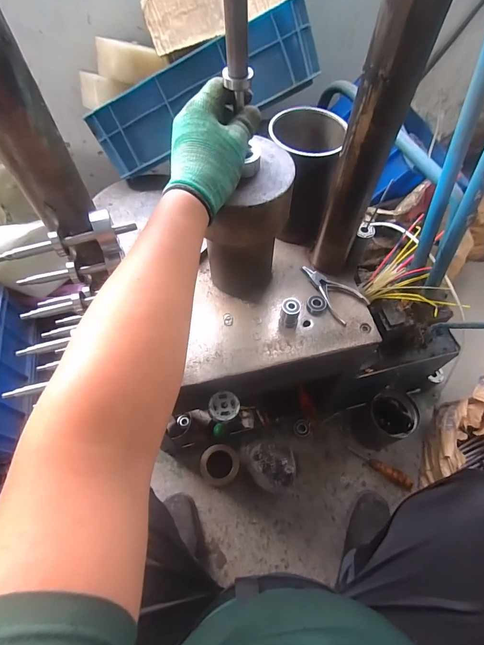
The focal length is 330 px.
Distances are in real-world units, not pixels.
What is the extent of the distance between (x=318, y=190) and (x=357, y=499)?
73.1 centimetres

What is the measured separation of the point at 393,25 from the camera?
13.16 inches

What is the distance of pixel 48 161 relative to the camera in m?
0.354

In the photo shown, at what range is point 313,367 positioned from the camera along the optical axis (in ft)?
2.877

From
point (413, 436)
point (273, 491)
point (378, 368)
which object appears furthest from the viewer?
point (413, 436)

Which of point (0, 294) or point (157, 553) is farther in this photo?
point (0, 294)

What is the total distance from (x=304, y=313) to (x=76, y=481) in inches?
18.02

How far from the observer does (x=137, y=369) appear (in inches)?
9.31

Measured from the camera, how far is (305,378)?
881mm

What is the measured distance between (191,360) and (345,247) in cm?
33.4

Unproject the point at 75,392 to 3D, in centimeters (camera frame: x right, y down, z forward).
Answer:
(-10.3, 4.5, 20.8)

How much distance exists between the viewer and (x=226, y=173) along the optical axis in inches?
13.92

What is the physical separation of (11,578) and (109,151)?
0.696 m

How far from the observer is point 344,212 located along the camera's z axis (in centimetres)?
52.3

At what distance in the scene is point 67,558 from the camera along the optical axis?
16.8 centimetres

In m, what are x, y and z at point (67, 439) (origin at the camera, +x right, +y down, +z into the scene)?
(-0.104, 0.071, 0.197)

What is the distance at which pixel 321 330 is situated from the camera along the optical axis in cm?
56.3

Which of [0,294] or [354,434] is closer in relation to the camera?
[0,294]

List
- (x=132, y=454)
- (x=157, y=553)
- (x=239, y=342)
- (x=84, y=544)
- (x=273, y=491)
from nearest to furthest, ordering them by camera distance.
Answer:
(x=84, y=544), (x=132, y=454), (x=157, y=553), (x=239, y=342), (x=273, y=491)

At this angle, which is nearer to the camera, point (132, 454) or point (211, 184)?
point (132, 454)

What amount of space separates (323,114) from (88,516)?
2.109 ft

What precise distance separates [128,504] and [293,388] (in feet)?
2.349

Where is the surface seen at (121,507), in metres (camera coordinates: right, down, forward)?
(-0.075, 0.118, 0.203)
